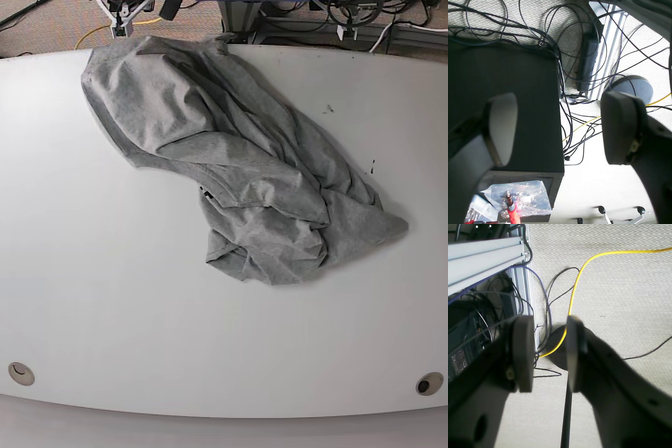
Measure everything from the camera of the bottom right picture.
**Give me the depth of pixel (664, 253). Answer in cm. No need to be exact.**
About 44 centimeters.

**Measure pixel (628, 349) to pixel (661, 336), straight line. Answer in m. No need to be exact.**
~0.10 meters

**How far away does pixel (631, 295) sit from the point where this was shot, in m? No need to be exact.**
About 0.49 meters.

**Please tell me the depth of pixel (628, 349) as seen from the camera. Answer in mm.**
Roughly 570 millimeters from the viewpoint.

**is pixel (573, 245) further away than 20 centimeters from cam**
yes

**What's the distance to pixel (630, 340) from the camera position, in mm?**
Approximately 554 millimeters.

